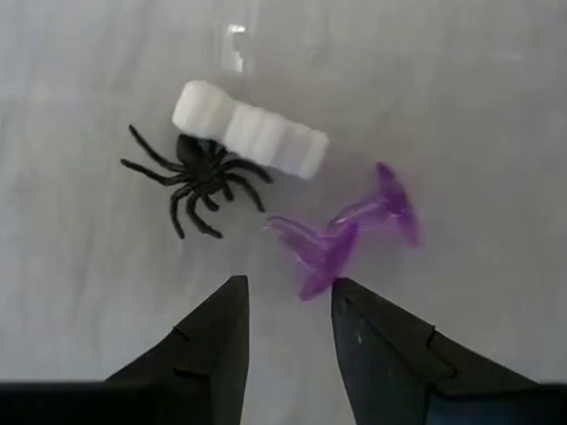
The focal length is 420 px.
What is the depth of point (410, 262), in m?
0.120
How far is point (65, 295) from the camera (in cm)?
10.8
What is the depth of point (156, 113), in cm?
10.1
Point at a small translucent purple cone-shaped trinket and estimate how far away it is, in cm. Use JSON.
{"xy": [384, 211], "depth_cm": 11.4}
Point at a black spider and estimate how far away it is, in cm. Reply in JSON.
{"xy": [206, 177], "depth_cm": 10.0}
